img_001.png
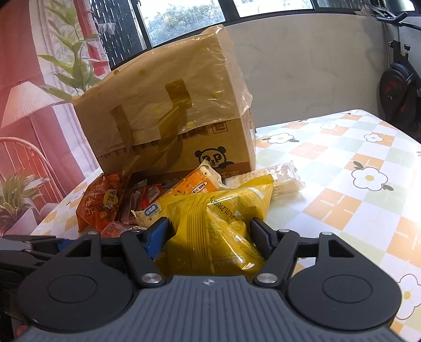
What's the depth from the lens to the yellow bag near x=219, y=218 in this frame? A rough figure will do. 12cm
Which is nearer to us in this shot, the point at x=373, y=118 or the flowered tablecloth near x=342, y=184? the flowered tablecloth near x=342, y=184
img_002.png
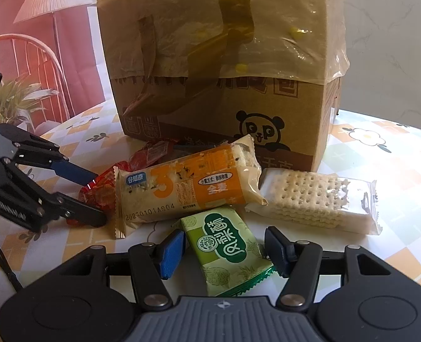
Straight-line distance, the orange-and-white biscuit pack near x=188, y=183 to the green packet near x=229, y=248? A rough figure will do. 6cm
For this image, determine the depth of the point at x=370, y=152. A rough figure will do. 25cm
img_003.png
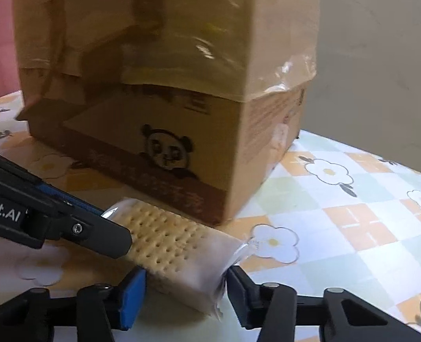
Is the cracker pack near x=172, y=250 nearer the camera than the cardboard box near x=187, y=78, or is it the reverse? the cracker pack
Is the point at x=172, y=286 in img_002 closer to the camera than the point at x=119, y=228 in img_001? yes
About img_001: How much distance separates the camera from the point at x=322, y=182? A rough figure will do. 24cm
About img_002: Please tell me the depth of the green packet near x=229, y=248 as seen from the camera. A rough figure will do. 13cm
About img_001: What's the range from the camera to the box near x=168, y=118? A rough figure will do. 24cm
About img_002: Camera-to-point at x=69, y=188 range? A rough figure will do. 26cm
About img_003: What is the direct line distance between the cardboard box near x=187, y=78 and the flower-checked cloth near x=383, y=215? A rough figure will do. 23cm
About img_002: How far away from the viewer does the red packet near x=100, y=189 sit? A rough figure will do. 21cm
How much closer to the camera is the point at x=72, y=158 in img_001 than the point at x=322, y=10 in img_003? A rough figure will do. 53cm
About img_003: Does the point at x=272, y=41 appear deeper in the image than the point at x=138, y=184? no
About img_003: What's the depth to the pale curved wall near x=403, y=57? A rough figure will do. 106cm
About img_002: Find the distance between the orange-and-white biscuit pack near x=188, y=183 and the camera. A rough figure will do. 17cm
